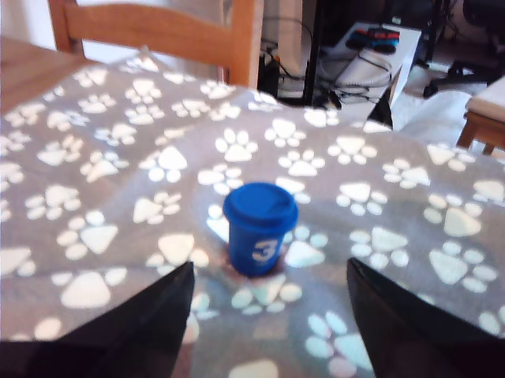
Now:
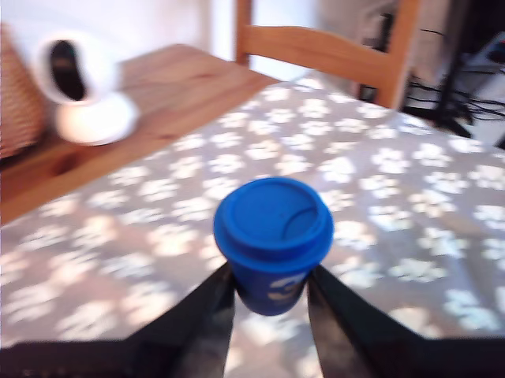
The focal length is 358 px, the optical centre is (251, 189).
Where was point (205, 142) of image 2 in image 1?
out of view
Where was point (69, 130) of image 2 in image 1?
out of view
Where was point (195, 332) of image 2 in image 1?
on the gripper
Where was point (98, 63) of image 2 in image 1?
out of view
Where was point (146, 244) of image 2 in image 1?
out of view
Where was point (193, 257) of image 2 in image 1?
out of view
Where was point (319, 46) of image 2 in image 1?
[157, 23]
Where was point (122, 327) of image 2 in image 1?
out of view
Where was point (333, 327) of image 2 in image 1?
on the gripper
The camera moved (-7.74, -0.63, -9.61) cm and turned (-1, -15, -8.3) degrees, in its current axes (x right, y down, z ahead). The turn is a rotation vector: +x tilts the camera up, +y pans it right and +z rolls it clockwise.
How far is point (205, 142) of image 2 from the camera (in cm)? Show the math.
Same point in image 1: out of view, so can't triangulate
Depth ≈ 42.5 cm
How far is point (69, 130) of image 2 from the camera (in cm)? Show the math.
Same point in image 1: out of view, so can't triangulate
Depth ≈ 42.6 cm
